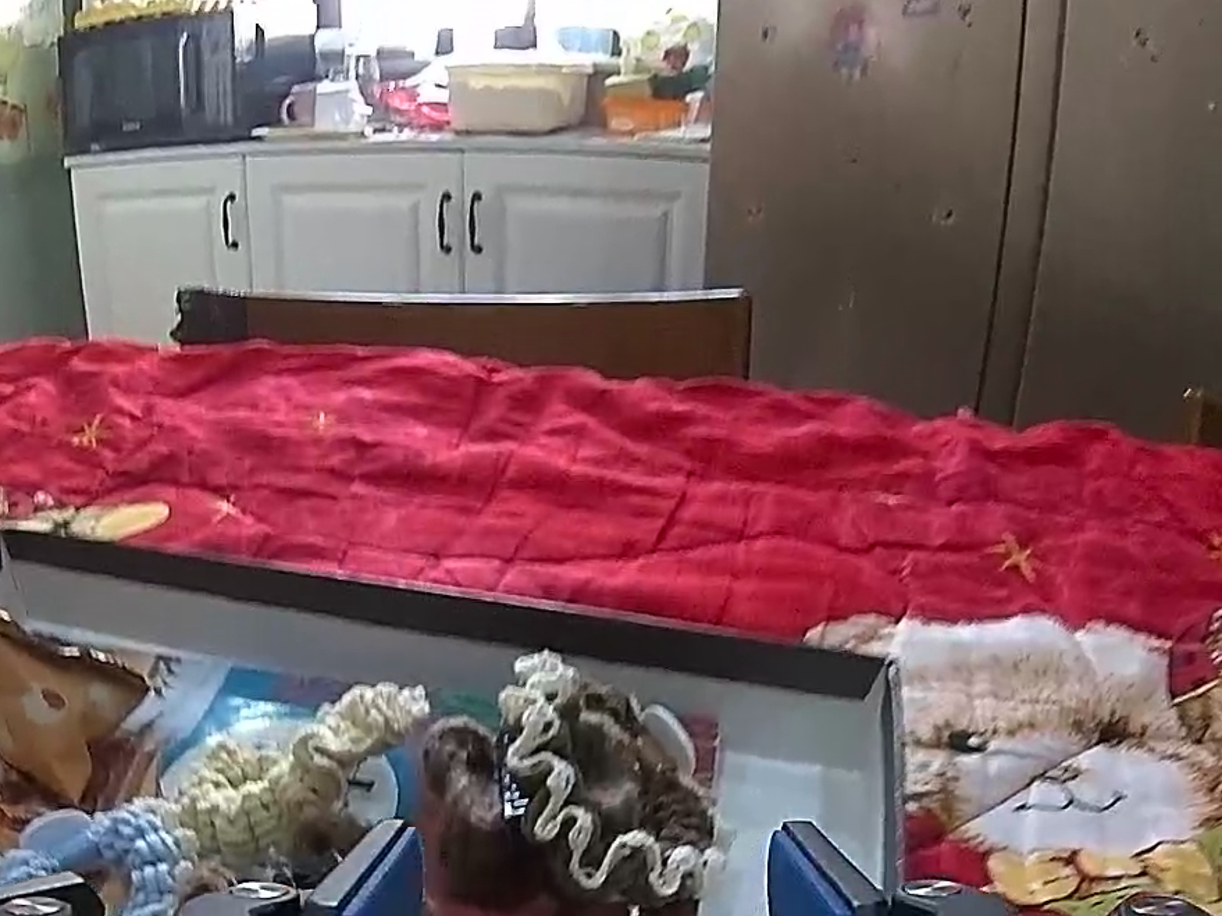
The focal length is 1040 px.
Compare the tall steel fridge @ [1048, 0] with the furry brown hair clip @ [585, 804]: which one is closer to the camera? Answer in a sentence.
From the camera's viewpoint, the closer of the tall steel fridge @ [1048, 0] and the furry brown hair clip @ [585, 804] is the furry brown hair clip.

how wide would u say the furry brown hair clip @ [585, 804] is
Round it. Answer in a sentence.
The estimated width of the furry brown hair clip @ [585, 804] is 7cm.

